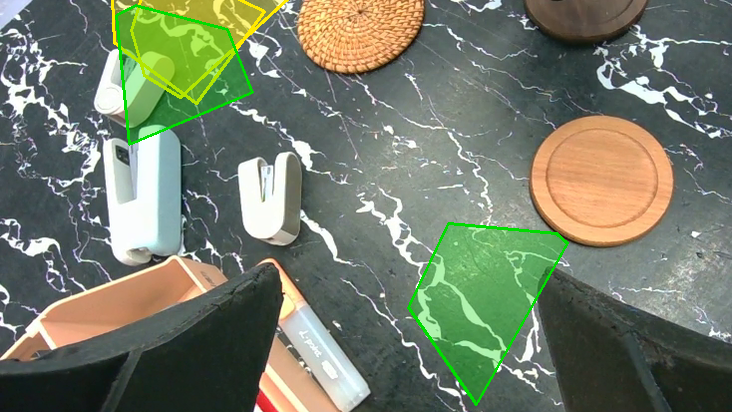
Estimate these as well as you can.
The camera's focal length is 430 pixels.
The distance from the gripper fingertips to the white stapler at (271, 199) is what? Approx. 18.1 cm
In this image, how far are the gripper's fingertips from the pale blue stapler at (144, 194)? Approx. 25.9 cm
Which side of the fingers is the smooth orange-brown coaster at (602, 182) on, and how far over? 12.5 cm to the right
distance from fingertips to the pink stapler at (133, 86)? Approx. 32.9 cm
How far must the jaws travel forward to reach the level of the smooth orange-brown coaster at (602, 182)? Approx. 11.8 cm
